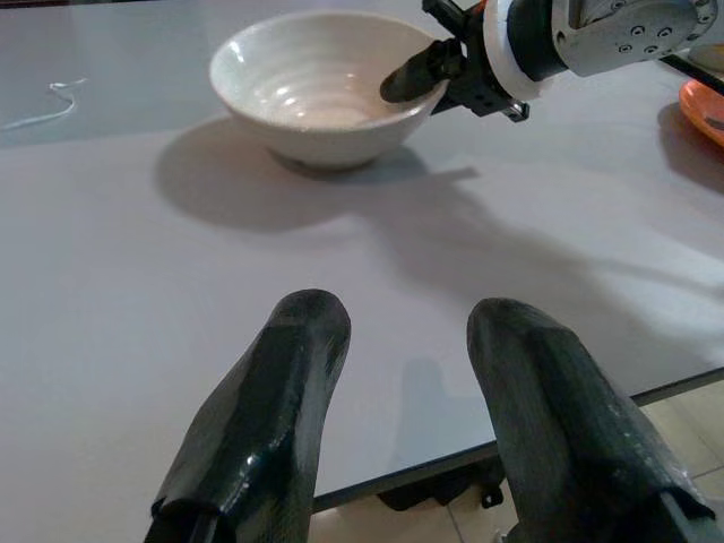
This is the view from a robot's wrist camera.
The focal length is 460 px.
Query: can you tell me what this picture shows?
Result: a robot arm's gripper is at the rim of a white bowl on a pale table, with two dark gripper fingers in the foreground and part of an orange dish at the right edge.
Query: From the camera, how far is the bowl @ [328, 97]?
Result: 0.368 m
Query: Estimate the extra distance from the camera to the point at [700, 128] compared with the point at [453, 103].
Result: 0.081 m
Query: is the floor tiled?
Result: yes, you can see light tiles below the table edge.
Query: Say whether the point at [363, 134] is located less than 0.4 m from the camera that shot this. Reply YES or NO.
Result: YES
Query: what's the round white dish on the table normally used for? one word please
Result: eating
